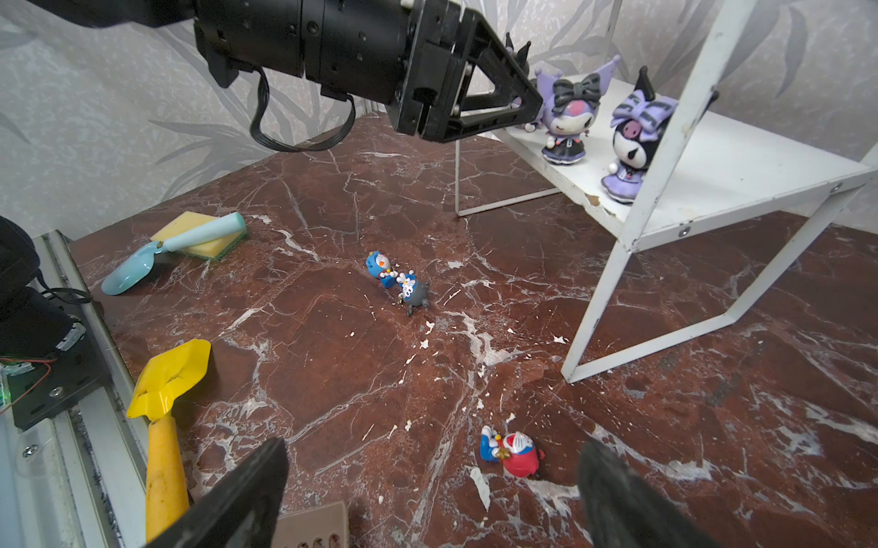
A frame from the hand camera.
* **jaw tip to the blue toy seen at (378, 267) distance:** 0.31 meters
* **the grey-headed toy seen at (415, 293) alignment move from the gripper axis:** 0.01 meters to the left and 0.09 meters down
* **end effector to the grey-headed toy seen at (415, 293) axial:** 0.24 meters
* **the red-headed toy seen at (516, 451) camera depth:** 0.23 meters
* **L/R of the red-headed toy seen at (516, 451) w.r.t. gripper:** right
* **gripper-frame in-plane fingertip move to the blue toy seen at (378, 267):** 0.06 meters to the left and 0.08 meters down
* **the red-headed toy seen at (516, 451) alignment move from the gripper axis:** 0.07 meters to the right and 0.13 meters down
